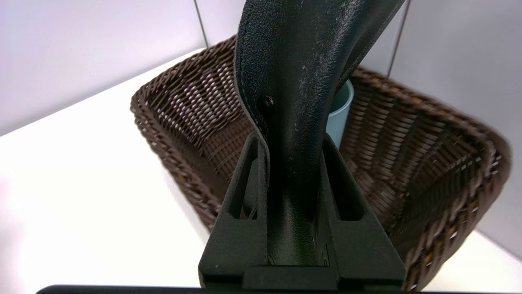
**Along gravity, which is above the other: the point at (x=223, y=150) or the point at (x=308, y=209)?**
The point at (x=308, y=209)

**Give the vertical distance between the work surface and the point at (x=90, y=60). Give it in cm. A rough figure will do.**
About 5 cm

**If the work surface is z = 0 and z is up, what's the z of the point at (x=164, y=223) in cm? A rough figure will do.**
About 0 cm

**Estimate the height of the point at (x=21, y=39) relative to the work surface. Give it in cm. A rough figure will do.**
About 11 cm

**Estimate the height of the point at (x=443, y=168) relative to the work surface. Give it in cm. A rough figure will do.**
About 8 cm

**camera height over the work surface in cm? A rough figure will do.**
About 26 cm

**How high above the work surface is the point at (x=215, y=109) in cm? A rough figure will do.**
About 4 cm

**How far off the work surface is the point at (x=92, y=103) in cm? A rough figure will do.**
About 0 cm

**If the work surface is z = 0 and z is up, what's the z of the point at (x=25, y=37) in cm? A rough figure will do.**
About 11 cm

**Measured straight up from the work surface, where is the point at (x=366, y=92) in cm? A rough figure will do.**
About 10 cm

